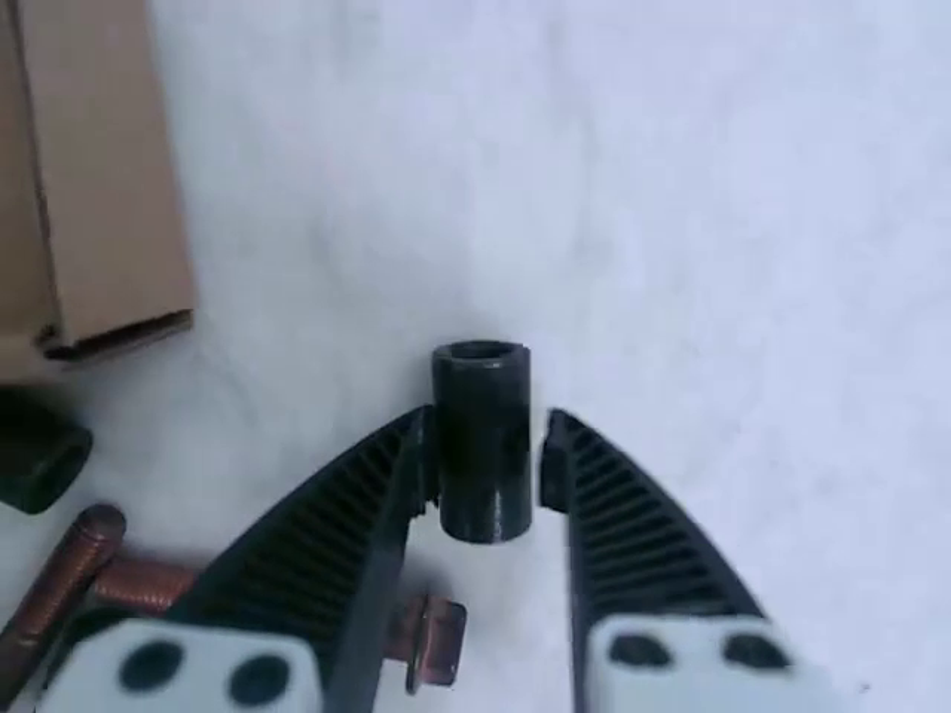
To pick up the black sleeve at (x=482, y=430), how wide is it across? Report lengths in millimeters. Somewhere near 17 millimeters.
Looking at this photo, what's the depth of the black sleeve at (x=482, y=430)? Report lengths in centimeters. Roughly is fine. Approximately 12 centimeters.
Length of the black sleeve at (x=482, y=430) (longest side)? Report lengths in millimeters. I'd put the black sleeve at (x=482, y=430) at 37 millimeters.
